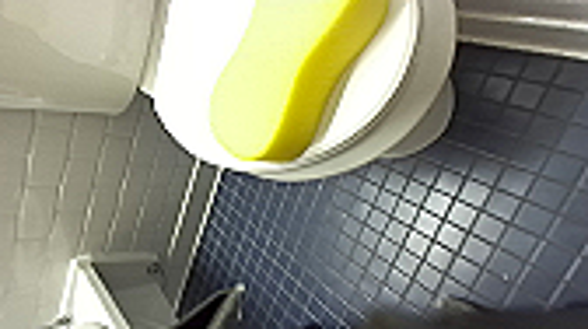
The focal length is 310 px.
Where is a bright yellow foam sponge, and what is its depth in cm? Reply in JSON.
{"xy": [306, 36], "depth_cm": 27.4}
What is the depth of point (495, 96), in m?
0.614
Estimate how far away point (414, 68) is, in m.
0.297
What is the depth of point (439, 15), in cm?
30.1
